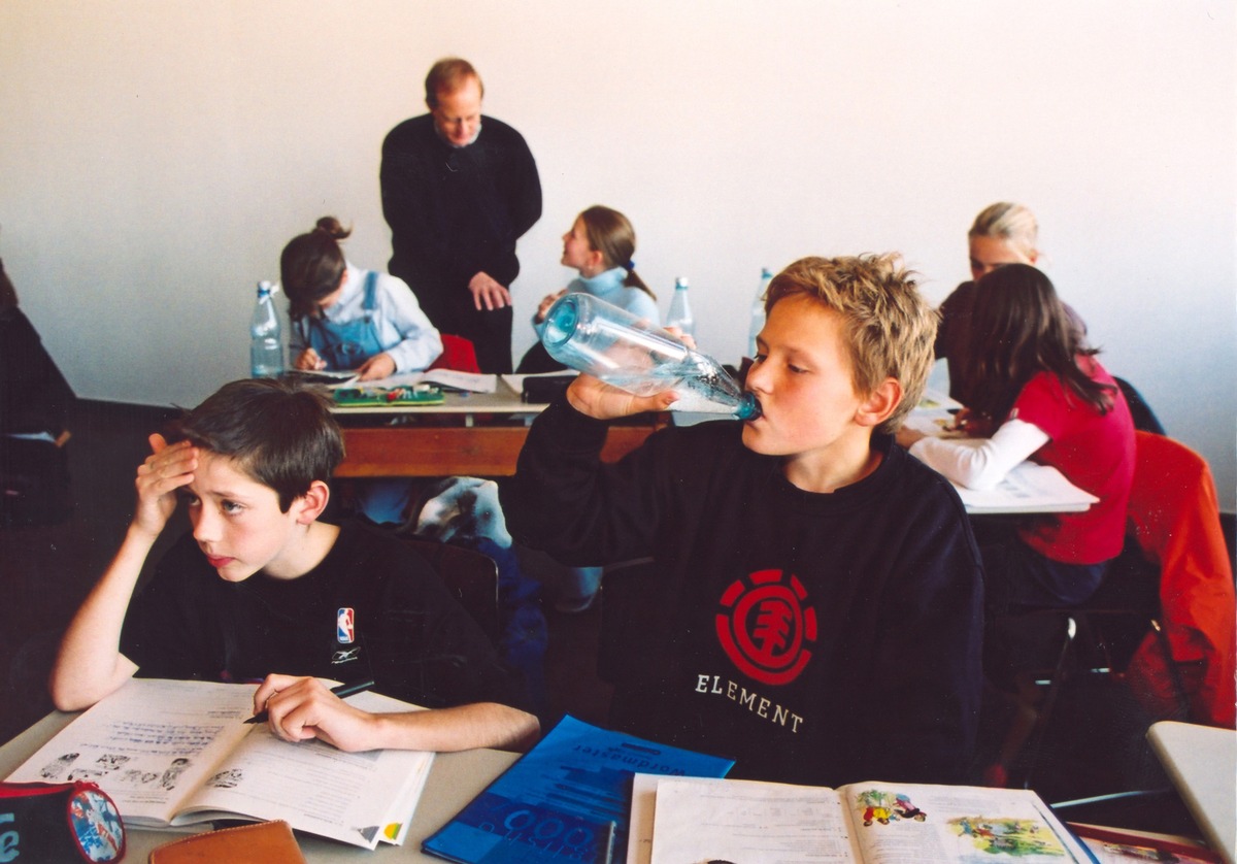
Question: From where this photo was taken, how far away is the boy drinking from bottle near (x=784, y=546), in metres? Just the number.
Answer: 1.16

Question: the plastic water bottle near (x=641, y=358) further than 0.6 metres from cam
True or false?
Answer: true

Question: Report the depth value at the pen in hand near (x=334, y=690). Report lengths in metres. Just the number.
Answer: 1.03

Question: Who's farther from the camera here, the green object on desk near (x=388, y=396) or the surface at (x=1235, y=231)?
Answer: surface at (x=1235, y=231)

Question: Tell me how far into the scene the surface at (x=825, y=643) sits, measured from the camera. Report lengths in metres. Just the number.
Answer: 1.14

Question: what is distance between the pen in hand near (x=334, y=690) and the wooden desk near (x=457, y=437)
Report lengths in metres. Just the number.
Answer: 1.00

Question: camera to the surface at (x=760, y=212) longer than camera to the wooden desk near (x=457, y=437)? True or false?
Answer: true

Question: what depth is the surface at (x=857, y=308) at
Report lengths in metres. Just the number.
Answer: 1.11

